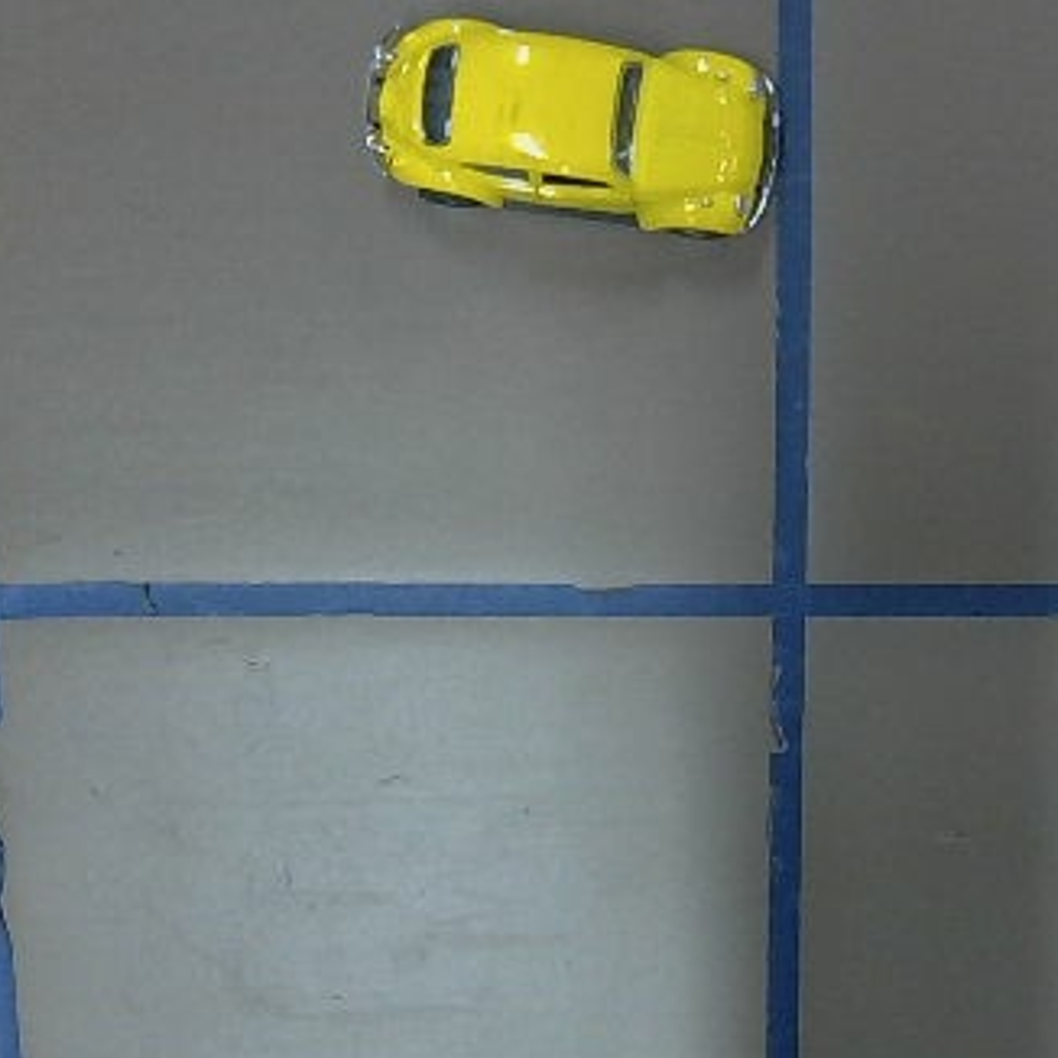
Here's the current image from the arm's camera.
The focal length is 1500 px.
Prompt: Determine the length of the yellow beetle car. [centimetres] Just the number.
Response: 11.4

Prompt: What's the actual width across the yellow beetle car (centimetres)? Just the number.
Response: 4.5

